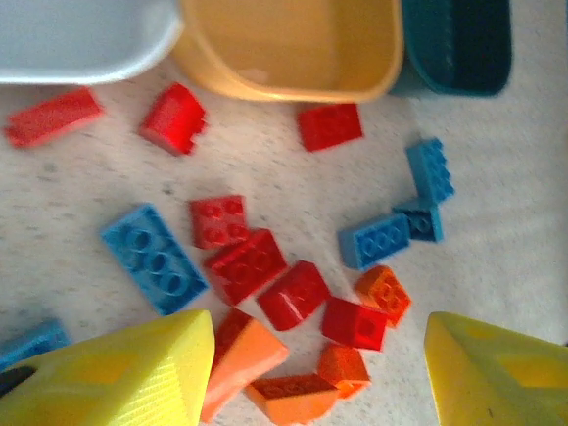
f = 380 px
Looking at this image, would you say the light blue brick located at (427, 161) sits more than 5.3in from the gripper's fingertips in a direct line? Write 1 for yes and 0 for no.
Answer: 1
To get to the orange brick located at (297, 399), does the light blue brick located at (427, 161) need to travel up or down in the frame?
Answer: Down.
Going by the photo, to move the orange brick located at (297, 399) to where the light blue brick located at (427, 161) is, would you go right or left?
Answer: Right.
